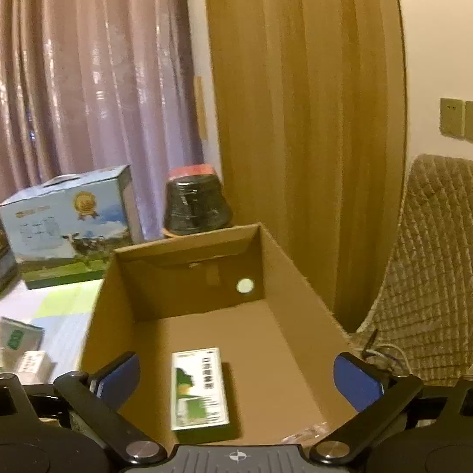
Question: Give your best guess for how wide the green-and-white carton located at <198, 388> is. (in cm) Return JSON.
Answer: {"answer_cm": 5.9}

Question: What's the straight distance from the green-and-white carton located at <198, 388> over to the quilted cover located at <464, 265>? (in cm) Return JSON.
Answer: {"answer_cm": 55.8}

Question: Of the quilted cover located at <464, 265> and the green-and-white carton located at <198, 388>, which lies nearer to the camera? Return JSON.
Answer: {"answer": "green-and-white carton"}

